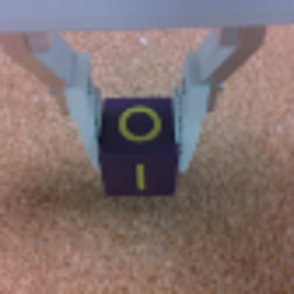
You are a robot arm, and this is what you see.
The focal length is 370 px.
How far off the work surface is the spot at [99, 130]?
About 5.5 cm
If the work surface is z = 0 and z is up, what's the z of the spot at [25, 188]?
About 0.0 cm
